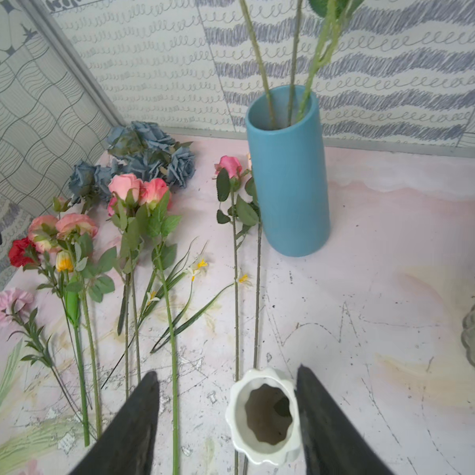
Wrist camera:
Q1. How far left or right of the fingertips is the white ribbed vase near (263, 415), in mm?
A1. right by 27 mm

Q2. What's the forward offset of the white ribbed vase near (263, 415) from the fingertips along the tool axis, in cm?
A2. 5.2 cm

